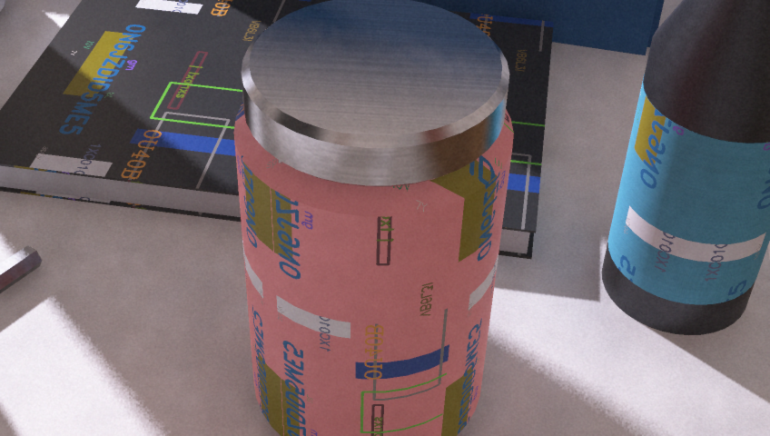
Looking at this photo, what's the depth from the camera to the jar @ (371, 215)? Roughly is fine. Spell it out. Twenty-six centimetres
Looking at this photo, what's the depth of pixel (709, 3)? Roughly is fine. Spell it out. Thirty-one centimetres
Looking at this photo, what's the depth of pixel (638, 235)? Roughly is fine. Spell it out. Thirty-six centimetres
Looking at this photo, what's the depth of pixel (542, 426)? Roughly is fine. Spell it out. Thirty-four centimetres
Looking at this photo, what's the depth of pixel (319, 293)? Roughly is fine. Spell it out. Twenty-eight centimetres
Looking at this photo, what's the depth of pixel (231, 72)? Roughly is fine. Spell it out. Forty-six centimetres
